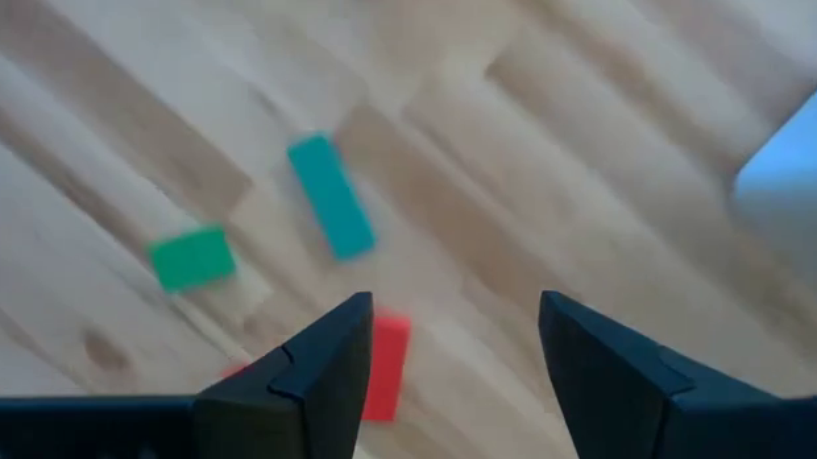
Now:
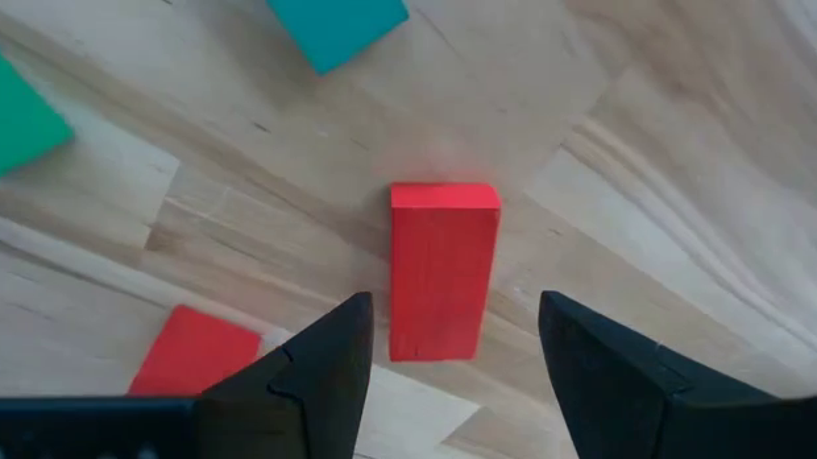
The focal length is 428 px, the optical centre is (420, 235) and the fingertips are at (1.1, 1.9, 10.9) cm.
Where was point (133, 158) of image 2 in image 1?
[255, 285]
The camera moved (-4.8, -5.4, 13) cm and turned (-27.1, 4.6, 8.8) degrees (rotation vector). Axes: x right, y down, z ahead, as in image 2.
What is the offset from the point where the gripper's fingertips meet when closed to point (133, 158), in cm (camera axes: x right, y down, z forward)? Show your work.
Match in image 1: (255, 285)
Lens distortion: small
Corrected for the turn = (255, 285) rotated by (27.1, -4.6, -8.8) degrees = (199, 105)
Disparity in x = 199 - 133 = 66 px
Pixels from centre = 199 - 420 = -221 px
Depth = (focal length × move right - pixels from centre × move ahead) / disparity = (428 × (-4.8) - (-221) × 13) / 66 = (-2054.4 - (-2873)) / 66 = 818.6 / 66 = 12.4 cm
Right of the camera = (x - centre x) × depth / focal length = (133 - 420) × 12.4 / 428 = -8.3 cm
Down from the camera = (y - centre y) × depth / focal length = (158 - 235) × 12.4 / 428 = -2.2 cm
From the fingertips = (right, down, depth) - fingertips = (-8.3, -2.2, 12.4) - (1.1, 1.9, 10.9) = (-9.4, -4.1, 1.5) cm
Would closing now pinch that exact spot? no
